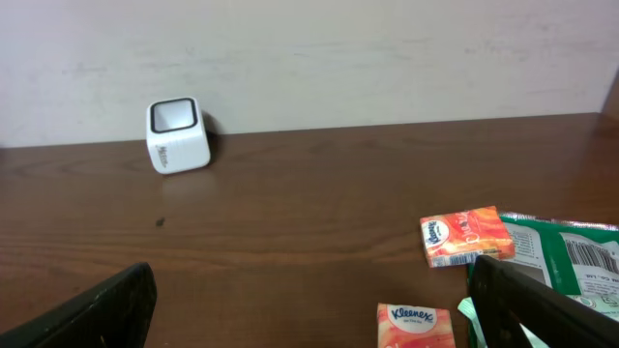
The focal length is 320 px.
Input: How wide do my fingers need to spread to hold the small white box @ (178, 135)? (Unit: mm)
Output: 87mm or so.
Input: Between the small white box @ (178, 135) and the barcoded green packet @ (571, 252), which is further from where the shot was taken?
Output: It would be the small white box.
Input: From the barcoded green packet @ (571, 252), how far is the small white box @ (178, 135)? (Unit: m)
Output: Somewhere around 0.499m.
